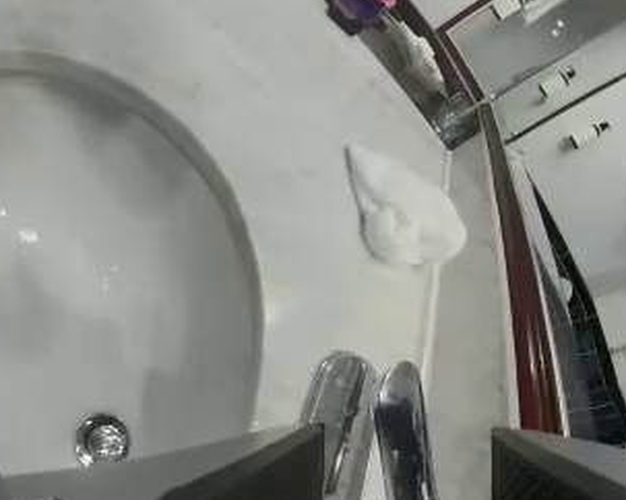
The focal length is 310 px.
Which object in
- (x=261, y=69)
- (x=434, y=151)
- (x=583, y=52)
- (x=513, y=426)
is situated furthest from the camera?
(x=583, y=52)

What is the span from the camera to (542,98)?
0.944m

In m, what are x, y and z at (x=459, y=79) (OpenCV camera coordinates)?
(0.407, -0.524, 0.800)

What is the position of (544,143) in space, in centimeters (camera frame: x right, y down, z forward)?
(90.6, -46.1, 100.0)

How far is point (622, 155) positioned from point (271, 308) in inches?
57.84

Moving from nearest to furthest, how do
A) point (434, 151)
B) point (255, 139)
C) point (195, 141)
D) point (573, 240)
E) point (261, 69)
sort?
point (195, 141) < point (255, 139) < point (261, 69) < point (434, 151) < point (573, 240)

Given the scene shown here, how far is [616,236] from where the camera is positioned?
40.43 inches

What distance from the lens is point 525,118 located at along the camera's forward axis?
1011 millimetres

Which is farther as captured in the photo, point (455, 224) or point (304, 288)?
point (455, 224)

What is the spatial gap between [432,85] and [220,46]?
70.5 cm

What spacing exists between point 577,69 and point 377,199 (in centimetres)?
118.9

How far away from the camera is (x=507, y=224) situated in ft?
1.131

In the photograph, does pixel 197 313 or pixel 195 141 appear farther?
pixel 195 141

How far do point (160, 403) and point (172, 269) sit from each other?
81 mm

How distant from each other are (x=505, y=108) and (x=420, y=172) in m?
0.912

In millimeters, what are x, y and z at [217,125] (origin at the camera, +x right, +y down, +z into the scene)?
(-85, -106, 270)

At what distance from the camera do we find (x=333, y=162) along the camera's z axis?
35.6 cm

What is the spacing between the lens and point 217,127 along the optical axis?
26.9 centimetres

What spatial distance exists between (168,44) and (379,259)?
297 mm

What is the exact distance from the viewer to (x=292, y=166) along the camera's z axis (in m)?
0.309

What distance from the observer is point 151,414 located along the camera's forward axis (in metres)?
0.158

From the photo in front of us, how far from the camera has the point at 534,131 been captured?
3.270ft

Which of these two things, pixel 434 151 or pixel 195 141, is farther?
pixel 434 151
